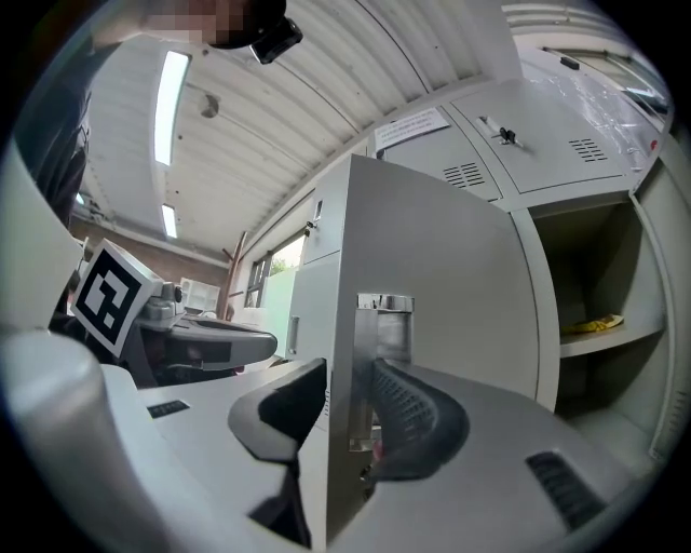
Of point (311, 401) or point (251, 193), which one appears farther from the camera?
point (251, 193)

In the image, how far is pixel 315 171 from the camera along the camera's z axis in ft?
5.489

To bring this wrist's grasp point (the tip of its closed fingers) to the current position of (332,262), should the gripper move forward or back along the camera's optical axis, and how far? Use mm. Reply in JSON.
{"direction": "forward", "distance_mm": 327}

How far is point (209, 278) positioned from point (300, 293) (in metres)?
4.661

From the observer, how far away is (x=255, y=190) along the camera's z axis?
2.000 metres

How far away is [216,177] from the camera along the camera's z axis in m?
1.671

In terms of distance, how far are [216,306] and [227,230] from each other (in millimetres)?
2042

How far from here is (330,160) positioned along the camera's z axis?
4.925 ft

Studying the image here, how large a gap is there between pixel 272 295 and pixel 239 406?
2.881 metres

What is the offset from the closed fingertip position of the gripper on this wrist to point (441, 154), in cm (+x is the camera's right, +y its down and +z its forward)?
(20.9, -32.4, 17.6)

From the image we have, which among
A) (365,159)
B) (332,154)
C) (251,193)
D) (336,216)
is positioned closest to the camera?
(365,159)

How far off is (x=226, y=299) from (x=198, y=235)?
3.779 m

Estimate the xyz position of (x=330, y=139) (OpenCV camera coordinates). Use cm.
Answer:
(-18.7, -141.8, 138.0)

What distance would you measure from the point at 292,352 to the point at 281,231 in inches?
97.01

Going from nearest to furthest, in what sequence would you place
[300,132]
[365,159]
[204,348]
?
[204,348]
[365,159]
[300,132]

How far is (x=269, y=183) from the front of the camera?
1.897 meters

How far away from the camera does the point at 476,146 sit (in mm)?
234

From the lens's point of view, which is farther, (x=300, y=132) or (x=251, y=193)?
(x=251, y=193)

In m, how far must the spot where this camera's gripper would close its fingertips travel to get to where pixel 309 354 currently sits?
0.325

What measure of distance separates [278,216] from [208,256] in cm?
284.1

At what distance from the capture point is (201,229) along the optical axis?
2775mm

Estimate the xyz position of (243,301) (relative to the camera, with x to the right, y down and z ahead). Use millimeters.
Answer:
(-2492, 559, 3454)

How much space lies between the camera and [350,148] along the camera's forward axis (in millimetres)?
1315

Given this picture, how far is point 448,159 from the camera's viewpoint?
10.64 inches

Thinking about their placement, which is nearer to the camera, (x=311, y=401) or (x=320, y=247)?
(x=311, y=401)

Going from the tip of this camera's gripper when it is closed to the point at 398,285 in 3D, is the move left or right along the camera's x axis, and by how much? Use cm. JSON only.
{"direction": "right", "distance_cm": 4.3}

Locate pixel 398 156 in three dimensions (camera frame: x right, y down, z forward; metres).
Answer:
(0.127, -0.311, 0.351)
